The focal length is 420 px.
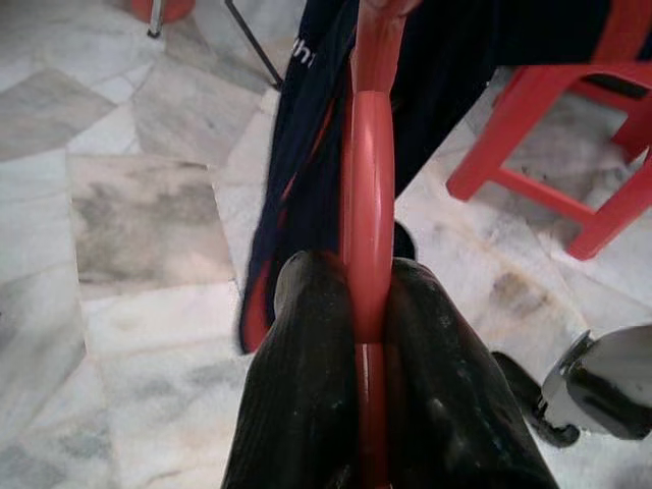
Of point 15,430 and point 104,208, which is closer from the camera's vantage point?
point 15,430

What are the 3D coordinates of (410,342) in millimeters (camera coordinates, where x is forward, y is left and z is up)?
(64, -12, -16)

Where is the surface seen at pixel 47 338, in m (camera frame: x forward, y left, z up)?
(0.793, 0.557, -0.189)

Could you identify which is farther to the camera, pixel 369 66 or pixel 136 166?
pixel 136 166

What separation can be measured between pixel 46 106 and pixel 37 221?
1.067 feet

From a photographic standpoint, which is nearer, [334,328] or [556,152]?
[334,328]

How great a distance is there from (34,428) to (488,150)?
98.4cm

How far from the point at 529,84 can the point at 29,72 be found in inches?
47.01

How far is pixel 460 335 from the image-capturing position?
2.51 inches

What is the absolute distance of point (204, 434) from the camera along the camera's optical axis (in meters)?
0.728

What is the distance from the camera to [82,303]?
82.2 cm

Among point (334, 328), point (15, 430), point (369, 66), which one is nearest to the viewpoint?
point (334, 328)

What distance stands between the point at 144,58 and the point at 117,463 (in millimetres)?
959

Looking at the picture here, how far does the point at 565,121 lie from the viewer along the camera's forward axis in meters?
1.012

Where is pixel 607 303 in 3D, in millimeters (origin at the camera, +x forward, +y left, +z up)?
(841, -569, -125)

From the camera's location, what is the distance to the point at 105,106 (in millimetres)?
1019

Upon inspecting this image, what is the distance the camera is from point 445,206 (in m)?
0.928

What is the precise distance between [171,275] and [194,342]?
0.499 ft

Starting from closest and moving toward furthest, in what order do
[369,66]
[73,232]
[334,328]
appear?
[334,328]
[369,66]
[73,232]

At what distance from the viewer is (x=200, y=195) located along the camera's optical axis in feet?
3.028

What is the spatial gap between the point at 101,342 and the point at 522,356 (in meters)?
0.819

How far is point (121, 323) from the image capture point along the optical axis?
80.5 centimetres

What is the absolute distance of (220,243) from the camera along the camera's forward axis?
876 mm
